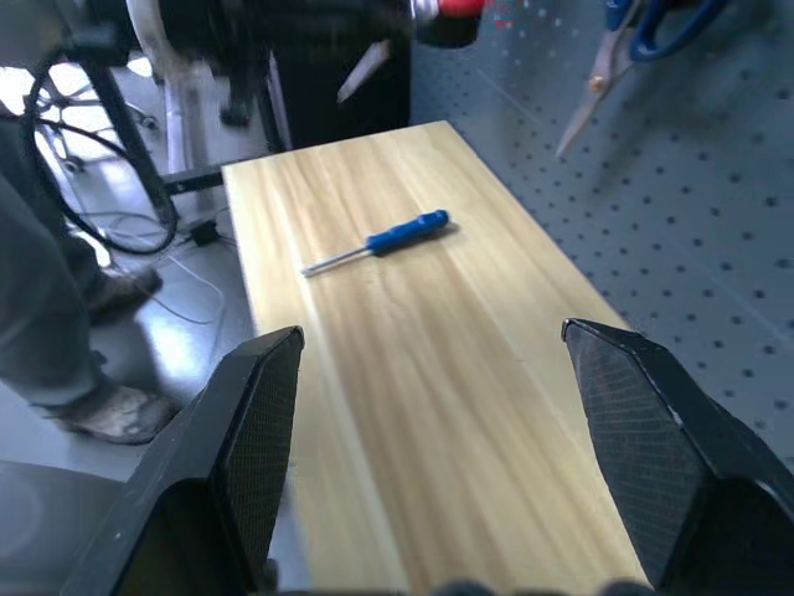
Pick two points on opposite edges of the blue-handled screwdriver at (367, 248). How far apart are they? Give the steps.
True size ≈ 15.1 cm
Edge pixels: (303, 275), (448, 216)
Size in pixels = √((448 - 303)² + (275 - 216)²) = 157 px
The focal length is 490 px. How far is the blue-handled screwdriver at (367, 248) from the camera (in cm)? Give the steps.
Distance = focal length · true size / size in pixels = 490 · 15.1 / 157 = 47.1 cm
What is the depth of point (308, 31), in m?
0.217
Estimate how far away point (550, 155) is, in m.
0.439
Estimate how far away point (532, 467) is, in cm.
32.5
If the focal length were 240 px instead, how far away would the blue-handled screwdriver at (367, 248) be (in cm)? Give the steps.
Distance = focal length · true size / size in pixels = 240 · 15.1 / 157 = 23.1 cm
